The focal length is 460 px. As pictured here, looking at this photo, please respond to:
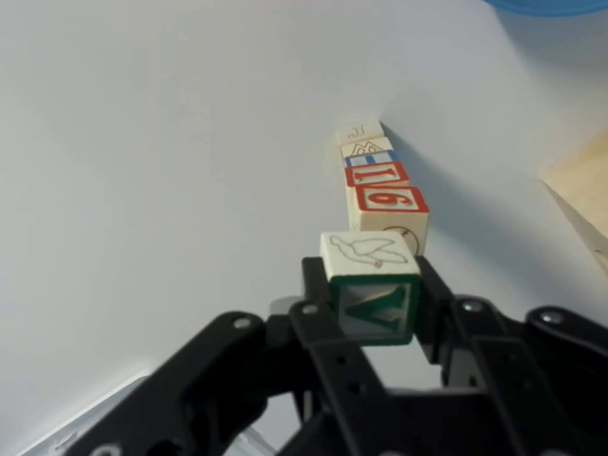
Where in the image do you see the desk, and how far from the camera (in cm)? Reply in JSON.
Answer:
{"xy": [128, 177], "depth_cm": 35.0}

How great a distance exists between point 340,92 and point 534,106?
133 millimetres

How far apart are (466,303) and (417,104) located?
0.224m

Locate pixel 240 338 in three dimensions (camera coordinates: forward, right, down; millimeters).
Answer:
(111, -15, 27)

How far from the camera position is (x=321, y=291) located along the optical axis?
5.54 inches

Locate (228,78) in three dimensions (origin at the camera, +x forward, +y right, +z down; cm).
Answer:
(31.4, -5.2, -10.2)

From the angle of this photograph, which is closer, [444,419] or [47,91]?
[444,419]

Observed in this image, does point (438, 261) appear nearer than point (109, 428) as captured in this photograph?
No

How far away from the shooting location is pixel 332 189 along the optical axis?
35.6 centimetres

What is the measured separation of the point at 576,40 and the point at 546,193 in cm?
10.9

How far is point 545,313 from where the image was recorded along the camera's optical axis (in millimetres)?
125

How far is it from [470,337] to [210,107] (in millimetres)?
263

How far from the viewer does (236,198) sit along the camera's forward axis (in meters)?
0.360

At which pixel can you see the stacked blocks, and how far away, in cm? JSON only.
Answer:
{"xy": [381, 180], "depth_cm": 22.9}

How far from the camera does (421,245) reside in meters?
0.204

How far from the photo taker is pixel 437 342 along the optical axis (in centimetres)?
13.8

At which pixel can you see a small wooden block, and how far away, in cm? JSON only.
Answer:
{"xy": [368, 254], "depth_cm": 16.4}

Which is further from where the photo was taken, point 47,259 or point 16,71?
point 47,259

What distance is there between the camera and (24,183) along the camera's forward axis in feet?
1.158

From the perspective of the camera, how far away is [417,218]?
19.9 cm
